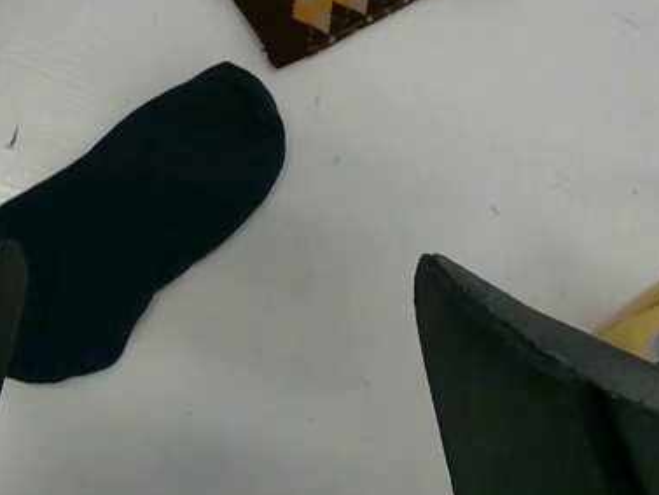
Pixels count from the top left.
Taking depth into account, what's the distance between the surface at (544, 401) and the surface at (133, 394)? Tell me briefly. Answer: Taking depth into account, the surface at (544, 401) and the surface at (133, 394) are 27.8 cm apart.
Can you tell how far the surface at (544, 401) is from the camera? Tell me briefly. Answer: Seen from the camera, the surface at (544, 401) lies at a depth of 9.1 cm.
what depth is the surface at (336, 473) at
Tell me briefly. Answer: The estimated depth of the surface at (336, 473) from the camera is 36.9 cm.
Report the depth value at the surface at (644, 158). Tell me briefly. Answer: The z-distance from the camera to the surface at (644, 158) is 47.4 cm.
